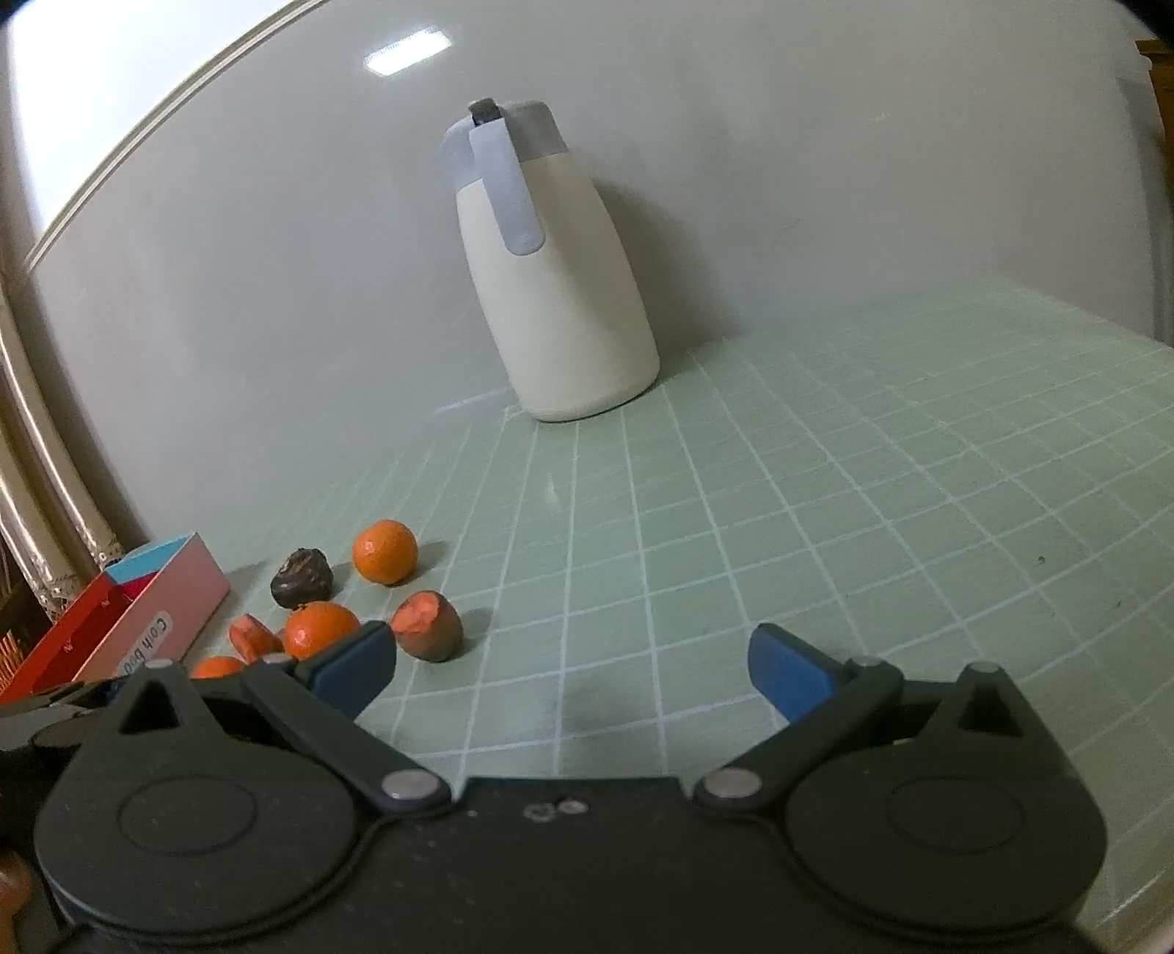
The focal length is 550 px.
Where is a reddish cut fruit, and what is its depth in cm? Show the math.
Location: (425, 624)
Endpoints: (403, 602), (454, 654)
Size in the image = √((454 - 403)² + (654 - 602)²) = 73 px
Actual size ≈ 3.2 cm
Distance from the camera = focal length × actual size / size in the image = 550 × 3.2 / 73 = 24.1 cm
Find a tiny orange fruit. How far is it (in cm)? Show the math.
Location: (385, 551)
Endpoints: (369, 527), (402, 581)
Size in the image = √((402 - 369)² + (581 - 527)²) = 63 px
Actual size ≈ 3.6 cm
Distance from the camera = focal length × actual size / size in the image = 550 × 3.6 / 63 = 31.4 cm
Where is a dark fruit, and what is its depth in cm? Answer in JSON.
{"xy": [303, 581], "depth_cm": 30.9}
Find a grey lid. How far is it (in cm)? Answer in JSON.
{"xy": [532, 127], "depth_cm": 33.9}
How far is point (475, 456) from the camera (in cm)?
44.7
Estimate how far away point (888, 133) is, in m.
0.394
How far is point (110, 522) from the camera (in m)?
0.671
